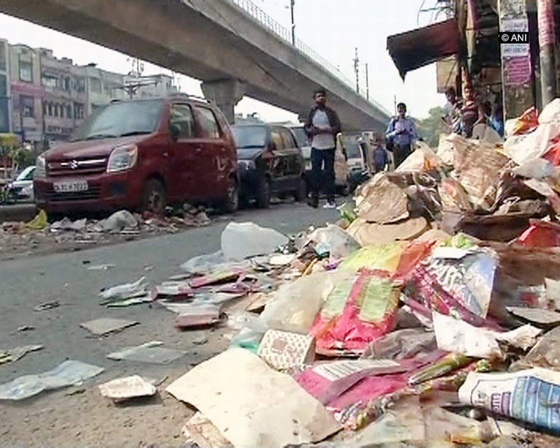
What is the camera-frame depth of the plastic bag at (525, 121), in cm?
583.2
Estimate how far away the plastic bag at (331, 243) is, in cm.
486.7
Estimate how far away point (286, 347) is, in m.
3.02
